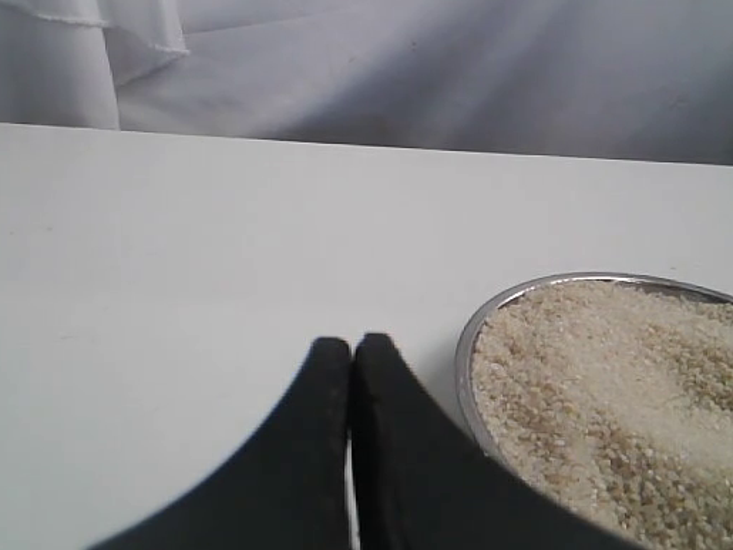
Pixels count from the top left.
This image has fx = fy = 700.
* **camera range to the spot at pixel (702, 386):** 389 mm
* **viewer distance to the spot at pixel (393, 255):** 513 mm
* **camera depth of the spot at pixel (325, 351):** 113 mm
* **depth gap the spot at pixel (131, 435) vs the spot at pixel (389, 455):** 283 mm
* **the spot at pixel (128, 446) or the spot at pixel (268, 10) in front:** the spot at pixel (128, 446)
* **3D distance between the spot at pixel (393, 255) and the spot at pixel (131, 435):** 226 mm
